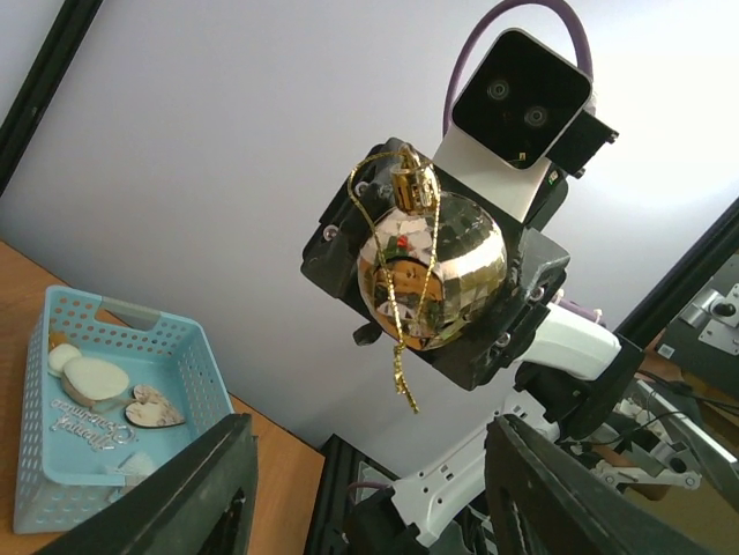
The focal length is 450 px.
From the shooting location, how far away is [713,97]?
0.652 metres

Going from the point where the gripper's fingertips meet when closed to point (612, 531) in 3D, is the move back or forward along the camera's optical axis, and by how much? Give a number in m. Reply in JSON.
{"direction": "back", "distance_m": 0.041}

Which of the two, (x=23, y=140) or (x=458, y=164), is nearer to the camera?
(x=458, y=164)

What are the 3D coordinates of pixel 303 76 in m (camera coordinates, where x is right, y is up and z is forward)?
(-0.098, 0.314, 0.700)

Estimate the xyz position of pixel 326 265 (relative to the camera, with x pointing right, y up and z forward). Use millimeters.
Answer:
(-14, 5, 164)

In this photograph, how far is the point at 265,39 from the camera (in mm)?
692

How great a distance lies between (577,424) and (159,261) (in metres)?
0.679

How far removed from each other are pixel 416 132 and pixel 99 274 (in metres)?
0.594

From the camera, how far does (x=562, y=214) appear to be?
69.8 cm

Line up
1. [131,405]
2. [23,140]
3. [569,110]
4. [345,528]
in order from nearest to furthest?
1. [569,110]
2. [345,528]
3. [131,405]
4. [23,140]

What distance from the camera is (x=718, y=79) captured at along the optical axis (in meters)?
0.646

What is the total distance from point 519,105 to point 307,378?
69.6 centimetres

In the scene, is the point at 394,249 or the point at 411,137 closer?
the point at 394,249

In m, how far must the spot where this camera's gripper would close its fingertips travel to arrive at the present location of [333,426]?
0.768

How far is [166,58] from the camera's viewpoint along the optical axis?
2.316 feet

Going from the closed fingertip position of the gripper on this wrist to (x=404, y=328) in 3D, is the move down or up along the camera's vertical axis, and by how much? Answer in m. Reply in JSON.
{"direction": "up", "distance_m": 0.023}

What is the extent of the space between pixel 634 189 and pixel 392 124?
15.17 inches

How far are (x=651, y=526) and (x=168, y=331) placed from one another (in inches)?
27.39

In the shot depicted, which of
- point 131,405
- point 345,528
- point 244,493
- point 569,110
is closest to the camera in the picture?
point 244,493

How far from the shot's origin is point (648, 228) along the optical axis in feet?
2.288

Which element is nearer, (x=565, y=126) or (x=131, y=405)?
(x=565, y=126)

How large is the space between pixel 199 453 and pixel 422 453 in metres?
0.821

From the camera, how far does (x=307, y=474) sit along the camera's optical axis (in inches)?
27.29

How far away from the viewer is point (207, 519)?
7.5cm

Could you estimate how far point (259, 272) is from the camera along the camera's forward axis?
772 millimetres

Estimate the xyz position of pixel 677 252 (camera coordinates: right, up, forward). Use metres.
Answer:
(0.490, 0.041, 0.703)

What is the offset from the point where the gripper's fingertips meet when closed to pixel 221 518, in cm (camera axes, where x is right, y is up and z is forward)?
(-2.8, -0.9, -1.4)
